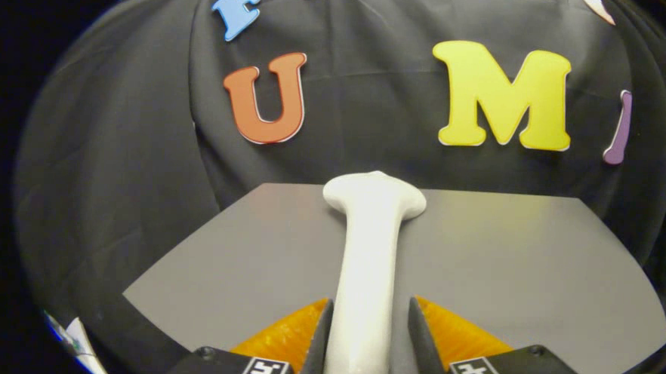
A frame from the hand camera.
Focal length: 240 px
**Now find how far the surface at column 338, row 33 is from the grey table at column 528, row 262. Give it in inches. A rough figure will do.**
25in or so.

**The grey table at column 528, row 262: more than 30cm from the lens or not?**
Nope.

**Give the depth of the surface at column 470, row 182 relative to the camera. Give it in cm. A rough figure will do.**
I'd say 55cm.

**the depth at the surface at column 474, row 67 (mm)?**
The depth is 423mm.

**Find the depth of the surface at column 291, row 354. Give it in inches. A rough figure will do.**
3in or so.

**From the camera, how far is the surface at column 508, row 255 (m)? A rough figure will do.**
About 0.16m from the camera.

